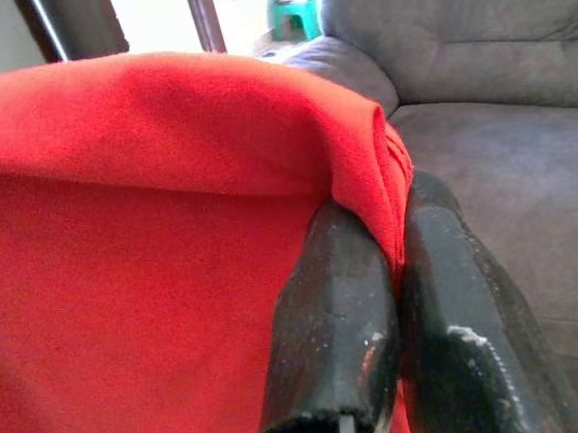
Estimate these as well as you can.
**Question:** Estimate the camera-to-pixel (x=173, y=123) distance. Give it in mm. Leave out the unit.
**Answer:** 80

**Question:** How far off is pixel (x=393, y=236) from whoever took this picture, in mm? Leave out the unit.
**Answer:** 64

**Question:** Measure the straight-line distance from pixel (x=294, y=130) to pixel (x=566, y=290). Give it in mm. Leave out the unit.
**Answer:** 532

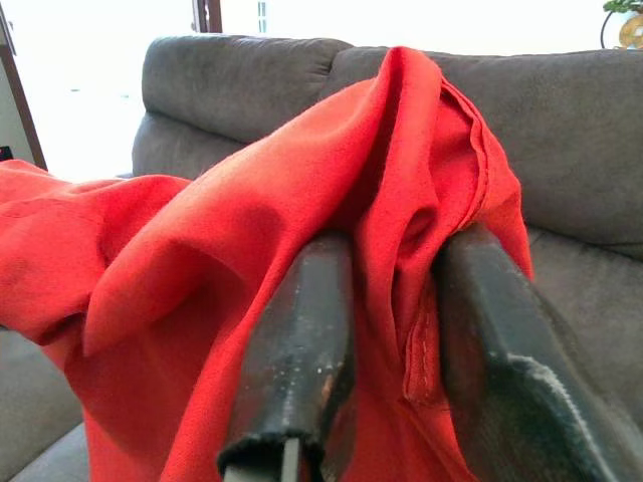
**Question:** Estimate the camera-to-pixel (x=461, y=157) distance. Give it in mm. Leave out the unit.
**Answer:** 81

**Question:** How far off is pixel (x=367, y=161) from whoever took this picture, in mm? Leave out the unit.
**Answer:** 81

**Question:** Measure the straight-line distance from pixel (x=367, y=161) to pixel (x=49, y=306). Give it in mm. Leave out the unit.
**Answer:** 96

